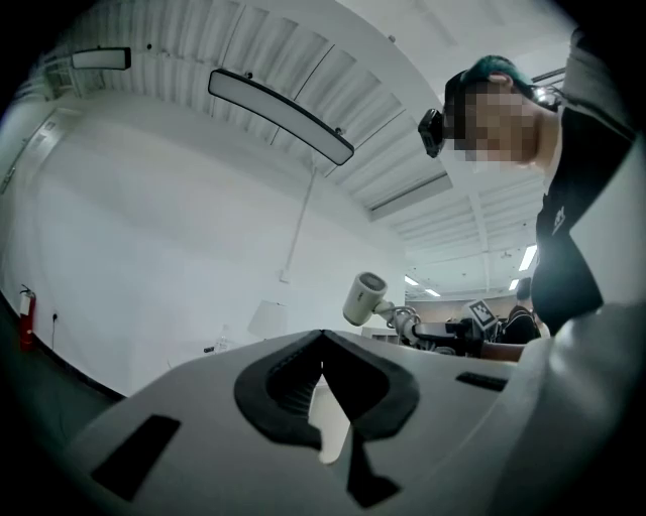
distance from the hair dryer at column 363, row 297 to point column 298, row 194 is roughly 1.4 m
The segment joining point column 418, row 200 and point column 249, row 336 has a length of 2.1 m.
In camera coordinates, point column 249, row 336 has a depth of 1.0 m.
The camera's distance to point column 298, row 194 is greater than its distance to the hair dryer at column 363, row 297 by 1.1 m.
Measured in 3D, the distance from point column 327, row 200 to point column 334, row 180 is 0.3 m.
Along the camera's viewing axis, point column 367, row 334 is 1.5 m out.
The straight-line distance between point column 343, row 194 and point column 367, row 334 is 1.7 m.
